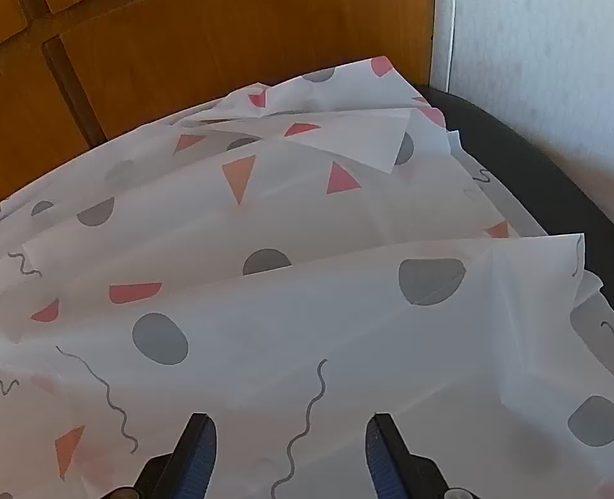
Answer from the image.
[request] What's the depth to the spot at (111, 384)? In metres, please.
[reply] 0.198 m
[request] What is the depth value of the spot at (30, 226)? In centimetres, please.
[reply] 29.3 cm
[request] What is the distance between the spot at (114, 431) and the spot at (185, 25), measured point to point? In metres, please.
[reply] 0.328 m
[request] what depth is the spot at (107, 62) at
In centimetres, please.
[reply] 28.9 cm
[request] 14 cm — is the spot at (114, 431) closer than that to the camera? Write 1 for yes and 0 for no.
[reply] 0
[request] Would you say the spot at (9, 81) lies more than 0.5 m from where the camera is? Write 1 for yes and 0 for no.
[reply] 0
